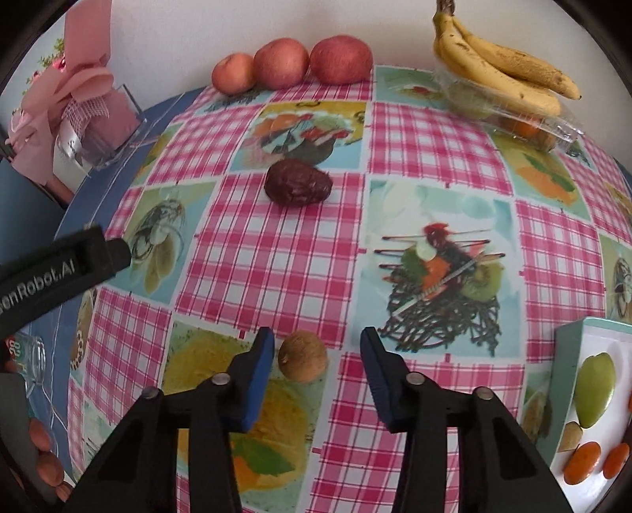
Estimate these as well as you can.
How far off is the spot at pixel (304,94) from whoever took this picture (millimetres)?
around 236 millimetres
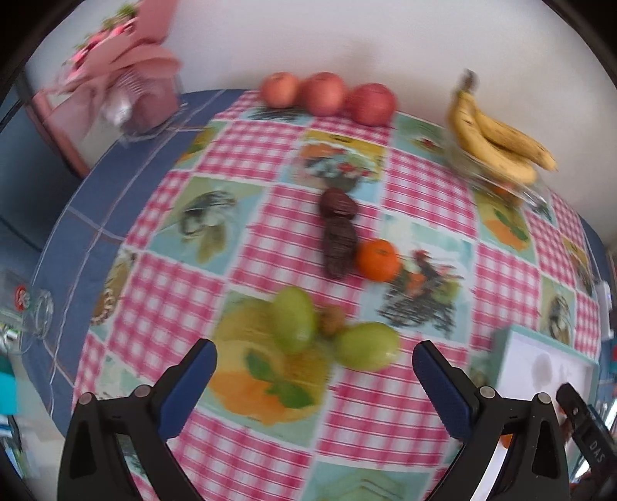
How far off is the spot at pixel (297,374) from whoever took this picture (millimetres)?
around 185 millimetres
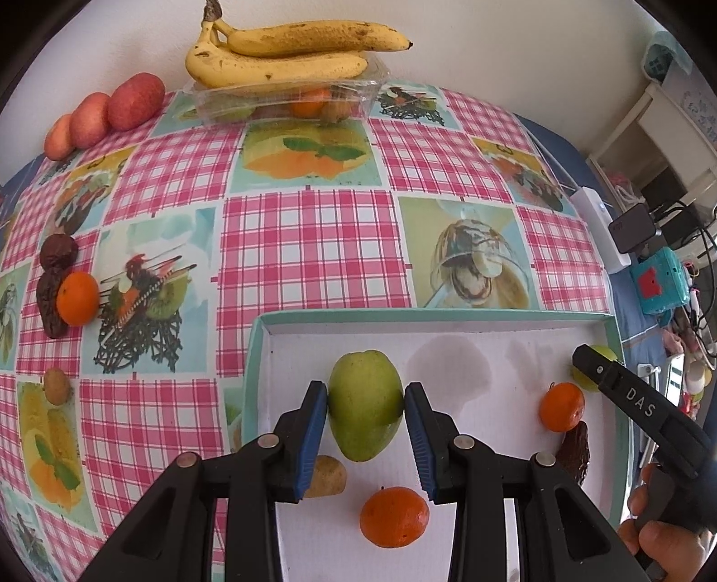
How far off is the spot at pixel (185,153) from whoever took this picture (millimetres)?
around 196 millimetres
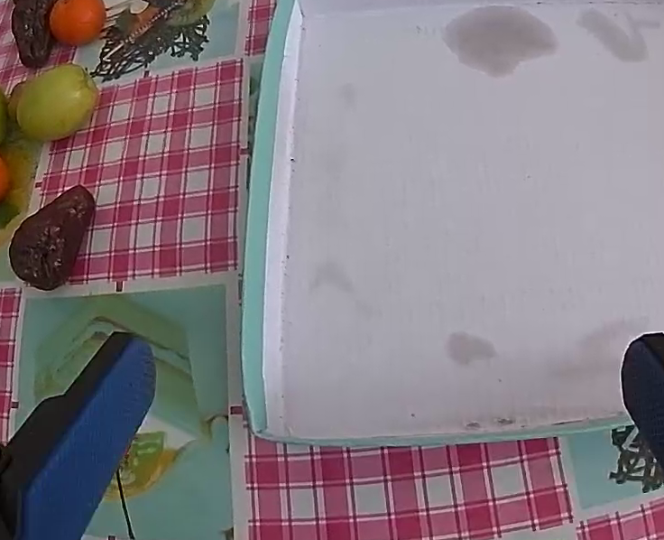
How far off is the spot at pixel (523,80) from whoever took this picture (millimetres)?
around 253 millimetres
